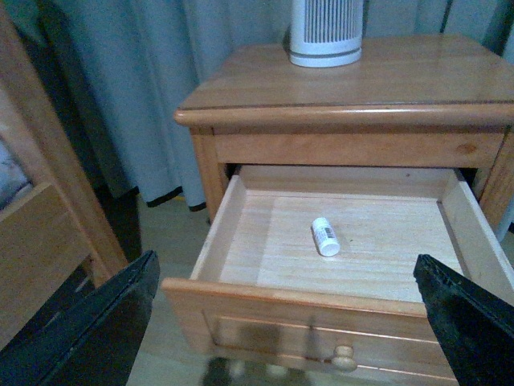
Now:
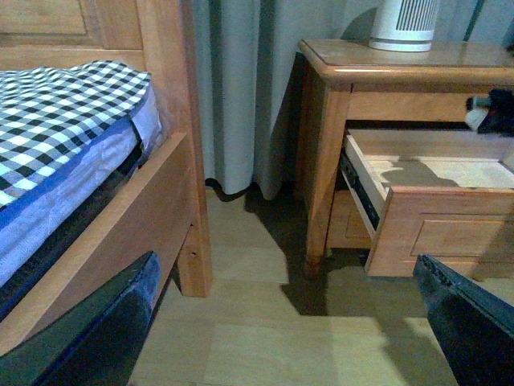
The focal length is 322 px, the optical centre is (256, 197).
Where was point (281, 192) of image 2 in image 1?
hidden
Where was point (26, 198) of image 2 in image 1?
out of view
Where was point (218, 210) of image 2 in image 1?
hidden
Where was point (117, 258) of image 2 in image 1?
out of view
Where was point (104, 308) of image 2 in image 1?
on the gripper
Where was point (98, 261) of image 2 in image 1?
out of view
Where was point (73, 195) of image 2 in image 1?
out of view
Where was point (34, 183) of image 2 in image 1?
out of view
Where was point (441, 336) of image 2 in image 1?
on the gripper
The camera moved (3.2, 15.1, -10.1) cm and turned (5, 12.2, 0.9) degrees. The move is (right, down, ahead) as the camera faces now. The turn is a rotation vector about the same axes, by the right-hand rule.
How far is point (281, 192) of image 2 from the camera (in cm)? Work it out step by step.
Match in image 1: hidden, so can't triangulate
Depth ≈ 114.9 cm
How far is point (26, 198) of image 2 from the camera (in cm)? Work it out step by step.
Match in image 1: out of view, so can't triangulate
Depth ≈ 23.3 cm
